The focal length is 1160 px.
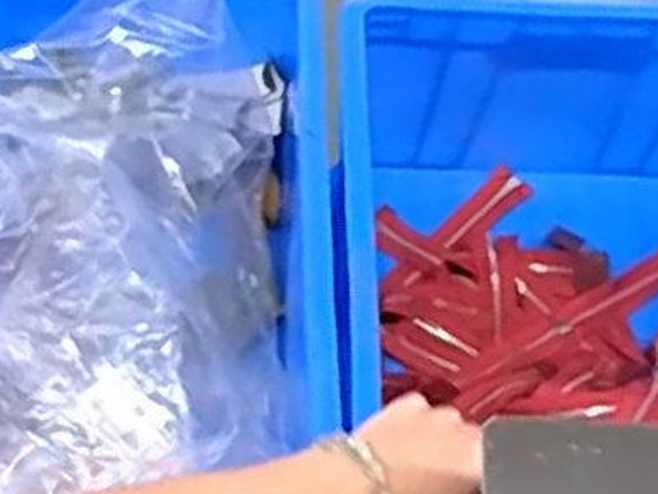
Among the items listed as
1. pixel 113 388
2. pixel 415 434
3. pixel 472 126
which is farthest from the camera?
pixel 472 126

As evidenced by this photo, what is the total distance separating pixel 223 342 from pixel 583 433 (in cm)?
41.9

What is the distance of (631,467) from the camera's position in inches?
19.49

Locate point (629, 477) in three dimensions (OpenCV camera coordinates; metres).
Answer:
(0.125, 0.097, 0.492)

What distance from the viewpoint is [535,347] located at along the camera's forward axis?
3.056 ft

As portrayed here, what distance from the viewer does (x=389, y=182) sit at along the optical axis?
1.017 m

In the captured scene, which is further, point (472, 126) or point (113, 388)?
point (472, 126)

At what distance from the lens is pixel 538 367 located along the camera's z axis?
2.936 feet

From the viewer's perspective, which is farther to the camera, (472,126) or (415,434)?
(472,126)

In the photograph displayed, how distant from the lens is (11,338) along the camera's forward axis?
767mm

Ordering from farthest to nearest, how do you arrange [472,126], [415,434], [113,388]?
1. [472,126]
2. [113,388]
3. [415,434]

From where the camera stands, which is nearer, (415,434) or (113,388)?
(415,434)

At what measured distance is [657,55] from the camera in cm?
90.5

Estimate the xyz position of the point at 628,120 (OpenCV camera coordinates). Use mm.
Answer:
(240, -99, 977)

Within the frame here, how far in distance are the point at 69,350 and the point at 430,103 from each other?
1.181 ft

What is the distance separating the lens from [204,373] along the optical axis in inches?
34.03

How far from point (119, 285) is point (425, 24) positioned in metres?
0.295

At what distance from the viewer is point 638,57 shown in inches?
35.76

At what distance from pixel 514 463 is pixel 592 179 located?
0.581 meters

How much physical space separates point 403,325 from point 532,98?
208 millimetres

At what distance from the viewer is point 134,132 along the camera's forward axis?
86.6 cm

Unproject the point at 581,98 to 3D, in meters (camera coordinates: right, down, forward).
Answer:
(0.198, -0.115, 0.954)

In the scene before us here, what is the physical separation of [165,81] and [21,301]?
219 millimetres
